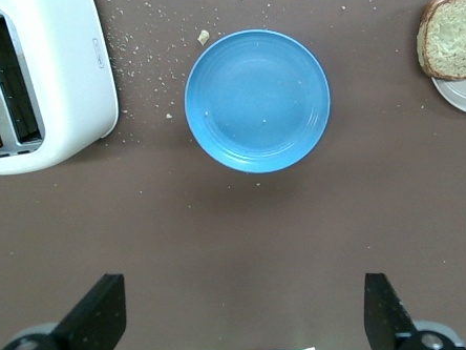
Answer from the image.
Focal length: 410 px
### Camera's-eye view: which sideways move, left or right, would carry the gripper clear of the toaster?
right

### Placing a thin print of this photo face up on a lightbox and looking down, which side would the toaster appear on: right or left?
left

